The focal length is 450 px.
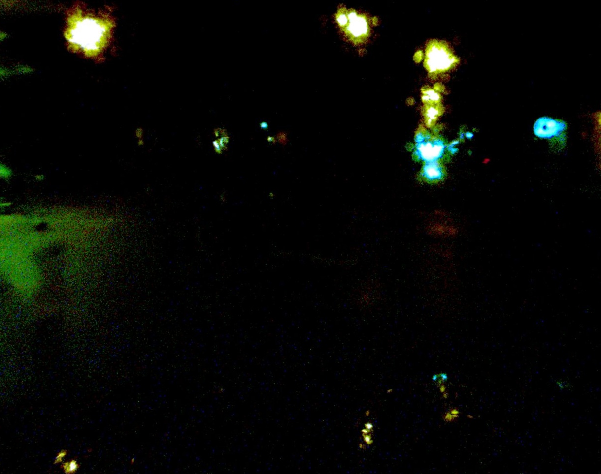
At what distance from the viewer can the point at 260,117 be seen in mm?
34038

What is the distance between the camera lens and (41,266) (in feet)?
23.7

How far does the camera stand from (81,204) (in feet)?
49.3

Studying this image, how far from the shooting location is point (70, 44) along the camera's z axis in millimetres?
47949

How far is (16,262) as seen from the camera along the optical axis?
24.4 feet

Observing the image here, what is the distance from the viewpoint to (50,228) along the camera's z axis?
10.4 m

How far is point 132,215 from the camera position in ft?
40.4

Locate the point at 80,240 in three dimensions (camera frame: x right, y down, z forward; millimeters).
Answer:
(-3692, -106, 8953)

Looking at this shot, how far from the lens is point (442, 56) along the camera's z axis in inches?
1330

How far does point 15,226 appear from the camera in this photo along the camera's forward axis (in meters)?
9.79

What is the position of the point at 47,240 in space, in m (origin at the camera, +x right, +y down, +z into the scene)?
(-4.27, -0.12, 9.08)
